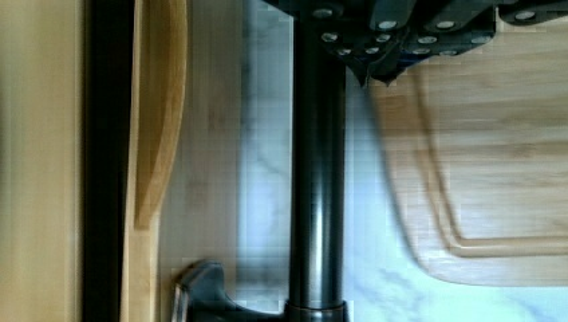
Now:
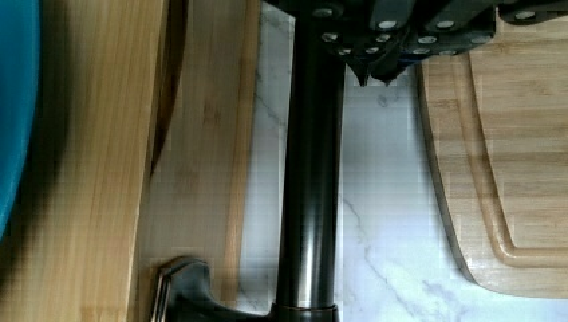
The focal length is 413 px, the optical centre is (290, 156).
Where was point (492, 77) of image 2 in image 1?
[437, 71]
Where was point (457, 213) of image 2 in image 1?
[408, 207]
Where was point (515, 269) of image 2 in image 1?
[463, 259]
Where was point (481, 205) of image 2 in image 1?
[429, 199]
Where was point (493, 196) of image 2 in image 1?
[440, 189]
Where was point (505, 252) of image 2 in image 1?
[453, 243]
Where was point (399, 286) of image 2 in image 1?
[359, 276]
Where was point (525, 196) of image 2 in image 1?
[472, 188]
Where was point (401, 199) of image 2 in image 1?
[358, 193]
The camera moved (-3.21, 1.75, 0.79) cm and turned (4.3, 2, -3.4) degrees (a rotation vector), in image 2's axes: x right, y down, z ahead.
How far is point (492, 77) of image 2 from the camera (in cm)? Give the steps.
Same point in image 1: (437, 71)
Lens distortion: small
Corrected for the turn = (437, 71) rotated by (-4.3, -2, 3.4) degrees = (423, 112)
Disparity in x = 423 - 492 = -69 px
Pixels from centre = 423 - 290 = 133 px
Depth = (focal length * move right - pixels from centre * move ahead) / disparity = (413 * (-3.21) - 133 * 0.79) / (-69) = (-1325.73 - 105.07) / (-69) = -1430.8 / (-69) = 20.7 cm
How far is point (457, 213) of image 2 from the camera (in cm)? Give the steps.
Same point in image 1: (408, 207)
Lens distortion: small
Corrected for the turn = (408, 207) rotated by (-4.3, -2, 3.4) degrees = (390, 245)
Disparity in x = 390 - 457 = -67 px
Pixels from centre = 390 - 290 = 100 px
Depth = (focal length * move right - pixels from centre * move ahead) / disparity = (413 * (-3.21) - 100 * 0.79) / (-67) = (-1325.73 - 79) / (-67) = -1404.73 / (-67) = 21.0 cm
